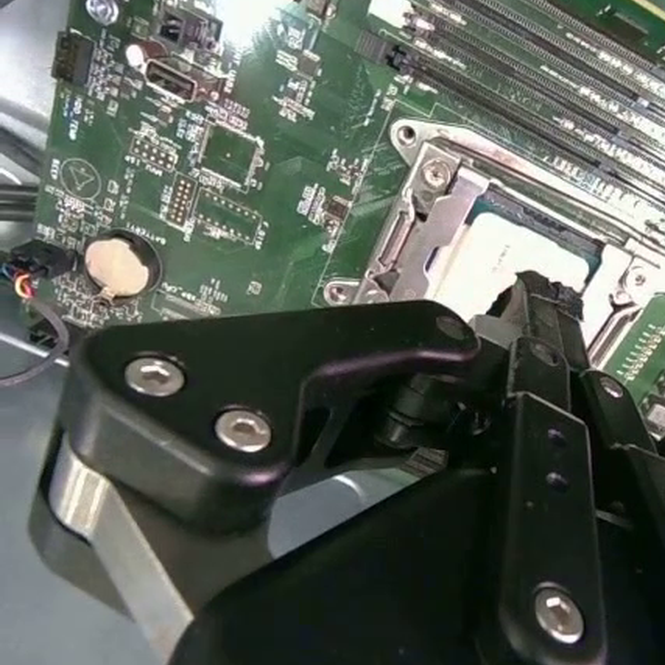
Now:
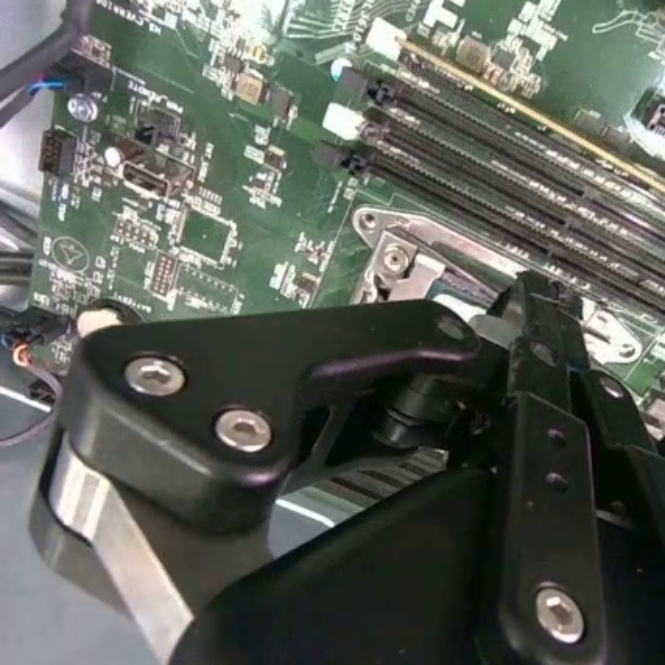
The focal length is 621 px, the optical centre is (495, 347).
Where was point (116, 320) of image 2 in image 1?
[127, 253]
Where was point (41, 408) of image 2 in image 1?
[40, 354]
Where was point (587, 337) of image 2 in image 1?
[637, 262]
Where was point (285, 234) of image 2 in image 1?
[316, 151]
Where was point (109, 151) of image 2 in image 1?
[132, 49]
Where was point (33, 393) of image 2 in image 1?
[33, 336]
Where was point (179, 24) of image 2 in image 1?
out of view
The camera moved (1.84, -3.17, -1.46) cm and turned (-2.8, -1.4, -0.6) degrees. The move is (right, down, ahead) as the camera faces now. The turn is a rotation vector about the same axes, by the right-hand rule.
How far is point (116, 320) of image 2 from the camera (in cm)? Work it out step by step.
Match in image 1: (127, 253)
Lens distortion: small
Without the rotation = (127, 253) rotated by (2.8, 1.4, 0.6) degrees = (145, 219)
Shift in y = 219 - 320 = -101 px
Pixels from centre = 219 - 347 = -128 px
Depth = (focal length · move down - pixels from centre · move ahead) / shift = (621 · (-3.17) - (-128) · (-1.46)) / (-101) = (-1968.57 - 186.88) / (-101) = -2155.45 / (-101) = 21.3 cm
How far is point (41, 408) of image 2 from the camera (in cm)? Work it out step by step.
Match in image 1: (40, 354)
Lens distortion: too large to triangulate
Estimated depth ≈ 22.5 cm
